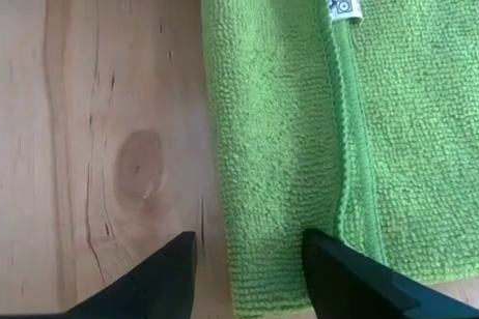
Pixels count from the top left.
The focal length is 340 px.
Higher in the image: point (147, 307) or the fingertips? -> The fingertips.
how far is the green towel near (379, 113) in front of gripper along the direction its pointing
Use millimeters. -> 10 millimeters.
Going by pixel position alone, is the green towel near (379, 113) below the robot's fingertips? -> No.
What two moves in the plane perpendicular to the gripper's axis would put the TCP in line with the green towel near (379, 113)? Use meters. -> Right: 0.039 meters, up: 0.041 meters.
